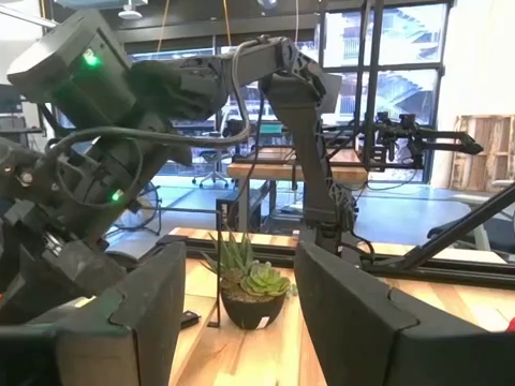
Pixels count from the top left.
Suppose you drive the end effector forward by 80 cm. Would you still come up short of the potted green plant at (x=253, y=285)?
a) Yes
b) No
b) No
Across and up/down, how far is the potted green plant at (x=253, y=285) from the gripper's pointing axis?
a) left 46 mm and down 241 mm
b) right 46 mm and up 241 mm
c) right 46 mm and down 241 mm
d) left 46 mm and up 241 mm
c) right 46 mm and down 241 mm
